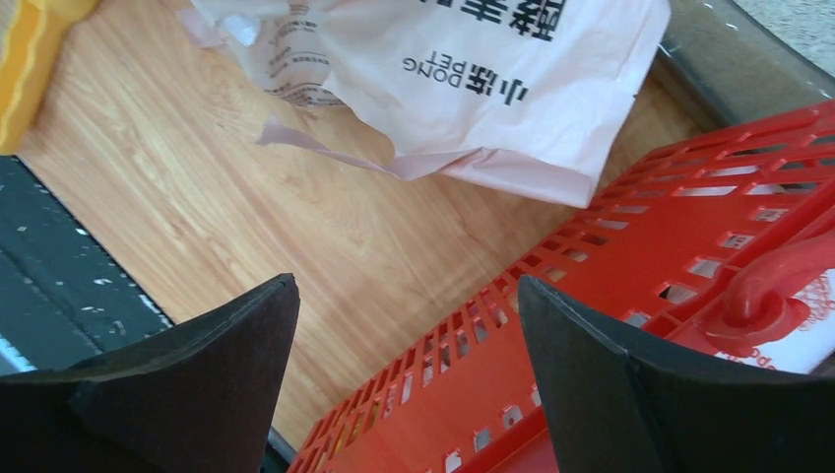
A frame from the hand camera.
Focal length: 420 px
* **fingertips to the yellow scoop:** 35.4cm
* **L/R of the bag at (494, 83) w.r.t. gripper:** right
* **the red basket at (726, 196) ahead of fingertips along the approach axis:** 5.4cm
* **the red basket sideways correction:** right: 14.8cm
